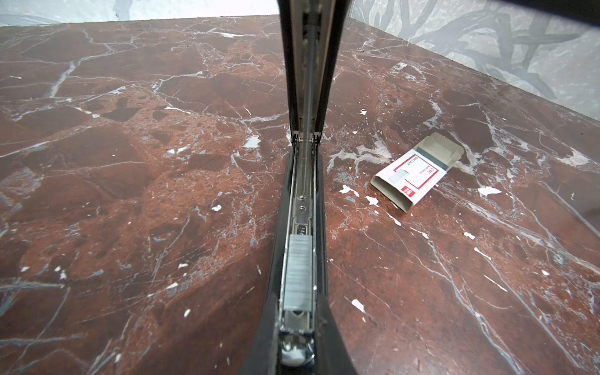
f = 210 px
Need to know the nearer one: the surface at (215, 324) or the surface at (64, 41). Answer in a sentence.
Comparing the surface at (215, 324) and the surface at (64, 41), the smaller distance from the camera belongs to the surface at (215, 324).
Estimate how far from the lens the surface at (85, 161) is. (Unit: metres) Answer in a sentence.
The distance from the camera to the surface at (85, 161) comes out to 0.166 m.
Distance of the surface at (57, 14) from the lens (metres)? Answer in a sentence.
The surface at (57, 14) has a depth from the camera of 0.332 m.
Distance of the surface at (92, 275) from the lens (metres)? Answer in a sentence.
The estimated depth of the surface at (92, 275) from the camera is 0.118 m.
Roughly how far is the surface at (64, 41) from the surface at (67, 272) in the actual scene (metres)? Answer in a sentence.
Measured in 3D, the distance from the surface at (64, 41) to the surface at (67, 272) is 0.337 m.
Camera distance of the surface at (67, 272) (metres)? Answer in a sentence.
The surface at (67, 272) lies at roughly 0.117 m from the camera.
